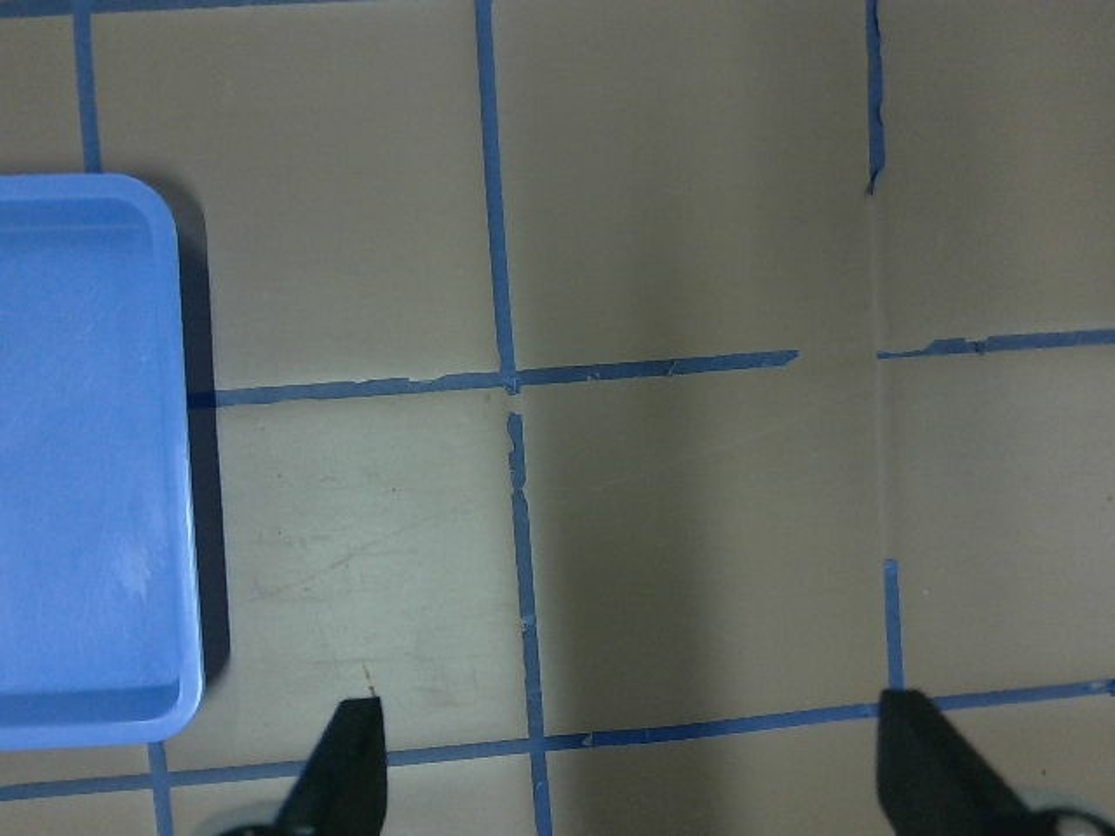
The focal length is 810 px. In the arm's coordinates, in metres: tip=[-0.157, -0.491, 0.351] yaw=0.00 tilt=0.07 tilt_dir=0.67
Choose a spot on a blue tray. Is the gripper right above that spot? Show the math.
Blue tray: pixel (87, 436)
Going straight down, the gripper lands at: (553, 475)
Error right in the image ≈ -0.284 m
Error up in the image ≈ 0.030 m
Image right, in the arm's axes = (cos(yaw), sin(yaw)) = (cos(0.00), sin(0.00)) = (1.000, 0.000)
Image up, in the arm's axes = (-sin(yaw), cos(yaw)) = (0.000, 1.000)
Move = error right × image right + error up × image up = -0.284 × (1.000, 0.000) + 0.030 × (0.000, 1.000) = (-0.284, 0.030) m
Goal = tip + move = (-0.157, -0.491) + (-0.284, 0.030) = (-0.441, -0.461) m
Distance to move = √((-0.284)² + 0.030²) = 0.286 m
Lined up (within 0.02 m)? 0.286 ≥ 0.02, so no
